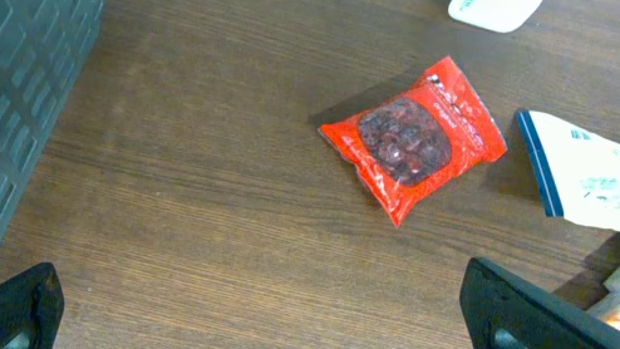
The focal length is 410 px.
The side-to-side move that centers the gripper on the packet seen at (599, 177) is 31.8 cm right.
Projected onto the approach axis, the distance from the fingertips to the red bag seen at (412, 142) comes to 27.0 cm.
To reach the red bag, the hand has to go right.
Along the gripper's pointing direction, the packet seen at (599, 177) lies ahead of the fingertips by 25.9 cm.
